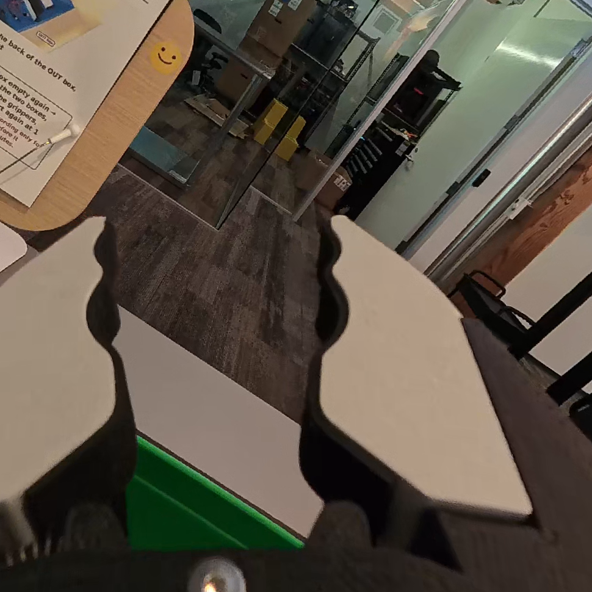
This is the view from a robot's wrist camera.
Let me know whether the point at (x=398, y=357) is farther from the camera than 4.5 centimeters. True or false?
true

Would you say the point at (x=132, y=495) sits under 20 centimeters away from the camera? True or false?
false

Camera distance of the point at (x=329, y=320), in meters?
0.105 meters

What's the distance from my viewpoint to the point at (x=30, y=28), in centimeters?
34.0 centimeters

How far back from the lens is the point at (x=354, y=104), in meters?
4.618 meters

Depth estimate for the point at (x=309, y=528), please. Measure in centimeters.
53.7 centimeters

